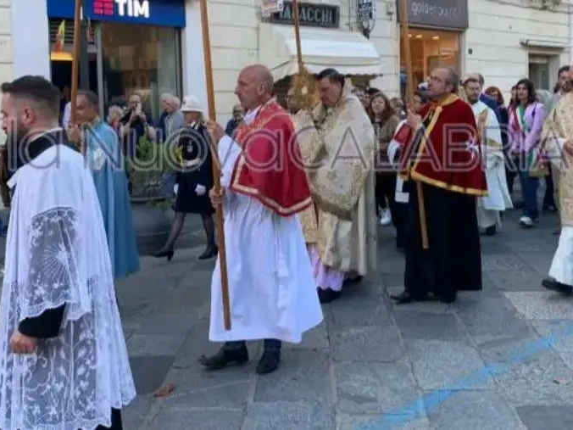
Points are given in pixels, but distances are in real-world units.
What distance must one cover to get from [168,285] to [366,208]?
2.05 metres

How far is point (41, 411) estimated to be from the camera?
320 cm

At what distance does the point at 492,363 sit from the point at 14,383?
315 centimetres

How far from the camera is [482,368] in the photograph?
5315 mm

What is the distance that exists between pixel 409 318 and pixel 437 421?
2121 millimetres

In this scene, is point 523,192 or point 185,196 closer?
point 185,196

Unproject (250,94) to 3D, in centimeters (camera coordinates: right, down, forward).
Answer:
(-21, -71, 523)

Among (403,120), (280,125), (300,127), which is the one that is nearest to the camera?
(280,125)

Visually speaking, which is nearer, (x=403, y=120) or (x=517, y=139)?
(x=403, y=120)

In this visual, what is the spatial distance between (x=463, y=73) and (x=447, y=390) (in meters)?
18.1

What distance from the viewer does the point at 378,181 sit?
1022 cm

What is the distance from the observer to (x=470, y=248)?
6967 mm

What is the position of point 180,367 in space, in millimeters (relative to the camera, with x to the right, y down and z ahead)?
(-653, 945, 5503)

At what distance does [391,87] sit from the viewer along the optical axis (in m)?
20.1

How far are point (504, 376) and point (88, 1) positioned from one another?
35.4ft

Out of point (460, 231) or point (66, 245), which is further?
point (460, 231)

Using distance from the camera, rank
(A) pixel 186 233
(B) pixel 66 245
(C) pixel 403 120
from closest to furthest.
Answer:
(B) pixel 66 245
(C) pixel 403 120
(A) pixel 186 233

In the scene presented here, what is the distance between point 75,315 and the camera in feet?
10.4

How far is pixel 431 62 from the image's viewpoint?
2163 centimetres

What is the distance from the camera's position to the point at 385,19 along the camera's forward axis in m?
19.8

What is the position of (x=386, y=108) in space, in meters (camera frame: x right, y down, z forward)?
(1.14, -1.22, 10.11)

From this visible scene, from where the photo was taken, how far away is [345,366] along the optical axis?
540 centimetres

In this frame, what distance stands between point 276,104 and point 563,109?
2.95 m
